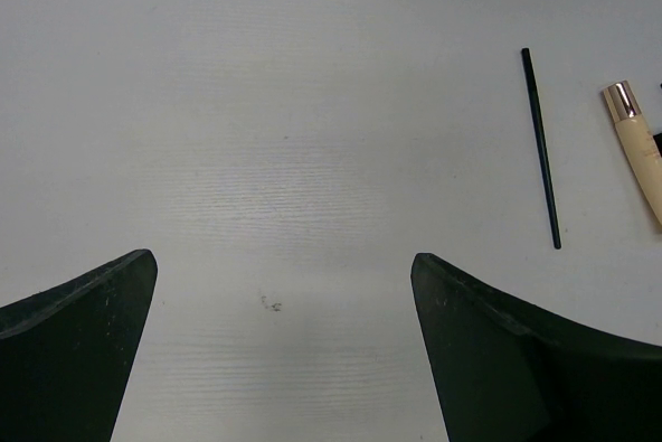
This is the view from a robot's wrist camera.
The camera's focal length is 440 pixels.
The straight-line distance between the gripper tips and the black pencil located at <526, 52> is 311 mm.
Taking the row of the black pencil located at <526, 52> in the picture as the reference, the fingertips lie below it.
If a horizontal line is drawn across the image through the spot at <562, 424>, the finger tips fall above it.
